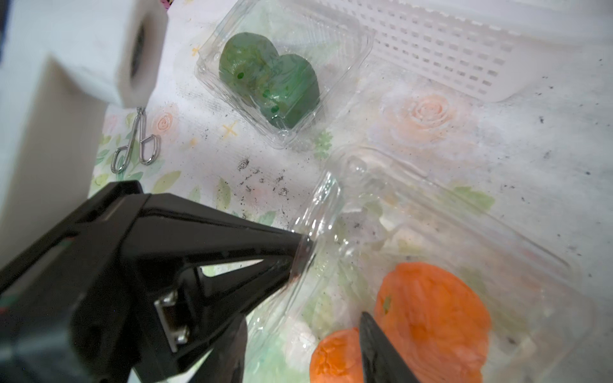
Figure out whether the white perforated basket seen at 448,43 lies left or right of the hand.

Looks like right.

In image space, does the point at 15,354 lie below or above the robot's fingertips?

In the image, the point at 15,354 is below the robot's fingertips.

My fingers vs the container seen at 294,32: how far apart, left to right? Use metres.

Best guess: 0.012 metres to the left.

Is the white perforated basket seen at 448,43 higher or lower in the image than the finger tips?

In the image, the white perforated basket seen at 448,43 appears higher than the finger tips.

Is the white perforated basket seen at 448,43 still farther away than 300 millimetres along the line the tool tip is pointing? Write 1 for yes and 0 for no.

0

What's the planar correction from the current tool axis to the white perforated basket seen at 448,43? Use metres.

Go 0.111 metres to the right and 0.114 metres up.

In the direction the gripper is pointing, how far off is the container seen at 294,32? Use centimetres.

That'd be 29.9 centimetres.

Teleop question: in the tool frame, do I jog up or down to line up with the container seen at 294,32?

In the end effector's frame, pointing straight at the container seen at 294,32 requires the gripper to move up.

